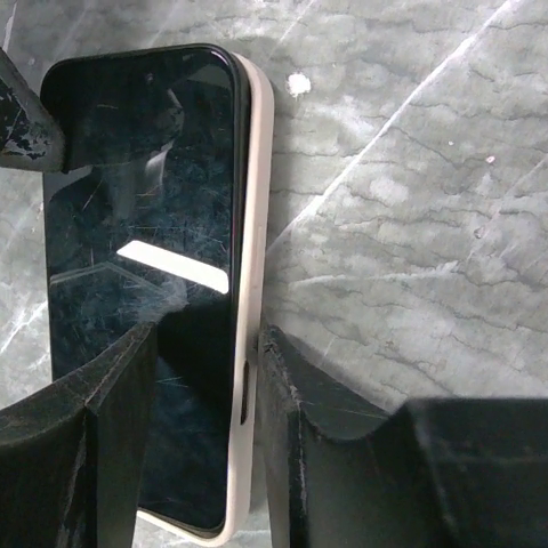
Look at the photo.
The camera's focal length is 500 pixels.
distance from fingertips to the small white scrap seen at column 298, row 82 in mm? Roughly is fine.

78

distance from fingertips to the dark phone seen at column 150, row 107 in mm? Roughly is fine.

68

